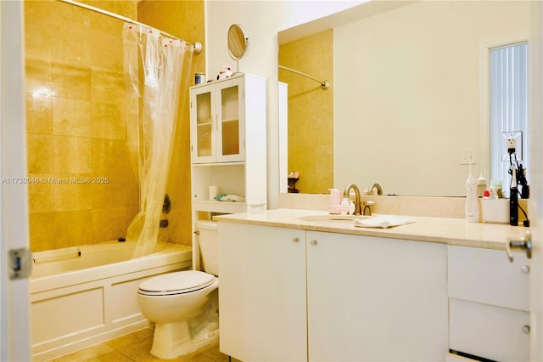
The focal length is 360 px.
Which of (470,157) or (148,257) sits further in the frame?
(148,257)

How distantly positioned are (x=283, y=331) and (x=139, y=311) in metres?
1.31

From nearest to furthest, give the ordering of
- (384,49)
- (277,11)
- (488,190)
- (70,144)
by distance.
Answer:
(488,190), (384,49), (277,11), (70,144)

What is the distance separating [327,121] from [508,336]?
1416mm

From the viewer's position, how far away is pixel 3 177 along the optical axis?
0.62 m

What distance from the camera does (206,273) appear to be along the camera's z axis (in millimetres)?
2498

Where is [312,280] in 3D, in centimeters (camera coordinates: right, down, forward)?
(19, 45, 164)

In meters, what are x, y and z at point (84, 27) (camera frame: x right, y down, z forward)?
(-1.57, -1.28, 3.03)

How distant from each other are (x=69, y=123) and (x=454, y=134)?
276cm

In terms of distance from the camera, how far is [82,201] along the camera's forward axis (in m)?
2.97

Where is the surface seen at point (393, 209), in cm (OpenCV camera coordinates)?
(66, 15, 195)

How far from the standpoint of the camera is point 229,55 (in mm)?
2713

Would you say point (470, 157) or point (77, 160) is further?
point (77, 160)

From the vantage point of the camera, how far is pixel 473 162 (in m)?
1.70

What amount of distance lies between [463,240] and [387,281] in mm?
334

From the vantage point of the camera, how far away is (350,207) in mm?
1995

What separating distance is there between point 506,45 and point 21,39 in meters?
1.81

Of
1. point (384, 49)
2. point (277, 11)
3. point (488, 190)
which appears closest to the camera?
point (488, 190)

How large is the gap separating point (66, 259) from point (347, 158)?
2255mm

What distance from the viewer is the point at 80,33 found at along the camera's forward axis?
2998 mm

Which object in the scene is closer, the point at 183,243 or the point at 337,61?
the point at 337,61

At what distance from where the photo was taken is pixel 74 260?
9.23ft

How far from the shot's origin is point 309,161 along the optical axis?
2.30 m
